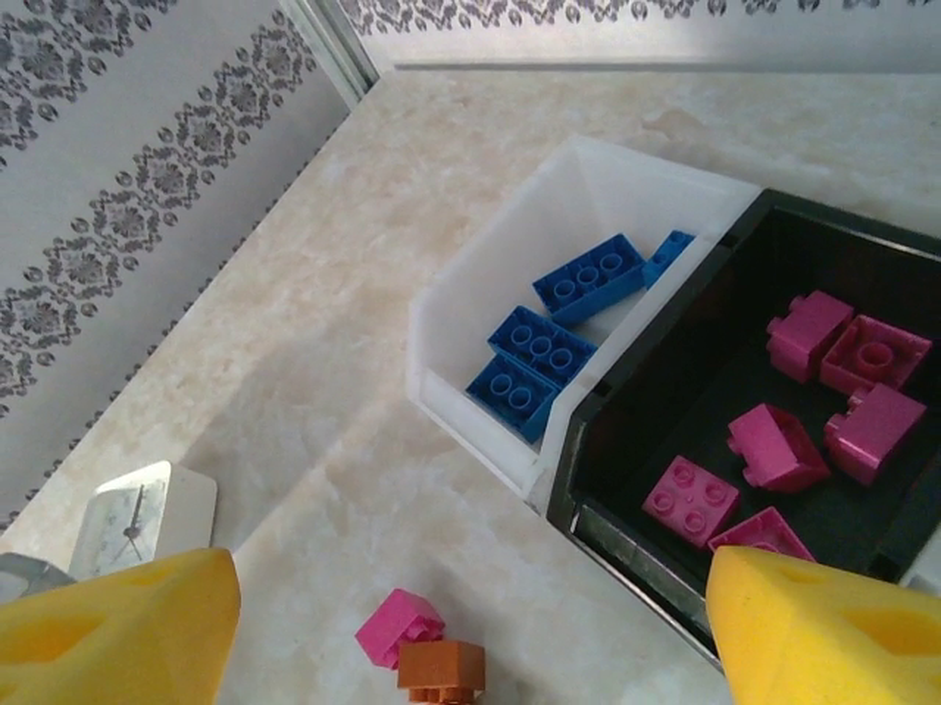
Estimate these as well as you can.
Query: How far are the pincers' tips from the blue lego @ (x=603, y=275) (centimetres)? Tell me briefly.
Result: Something like 28.6 centimeters.
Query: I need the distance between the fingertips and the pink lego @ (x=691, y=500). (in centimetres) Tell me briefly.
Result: I estimate 19.7 centimeters.
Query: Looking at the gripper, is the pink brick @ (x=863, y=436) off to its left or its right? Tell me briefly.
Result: Right!
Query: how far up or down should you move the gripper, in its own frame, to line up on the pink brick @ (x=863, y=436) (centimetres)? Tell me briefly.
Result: Go 5.9 centimeters down.
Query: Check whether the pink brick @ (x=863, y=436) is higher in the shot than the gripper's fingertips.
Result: Yes.
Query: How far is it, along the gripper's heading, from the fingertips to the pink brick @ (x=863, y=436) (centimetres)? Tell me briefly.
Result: 12.9 centimeters from the fingertips.
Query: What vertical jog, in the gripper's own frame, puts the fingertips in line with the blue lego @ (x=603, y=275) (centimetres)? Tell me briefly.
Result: Go 3.6 centimeters down.
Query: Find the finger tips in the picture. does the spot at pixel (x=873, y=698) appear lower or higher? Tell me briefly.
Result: In the picture, the spot at pixel (x=873, y=698) appears lower than the finger tips.
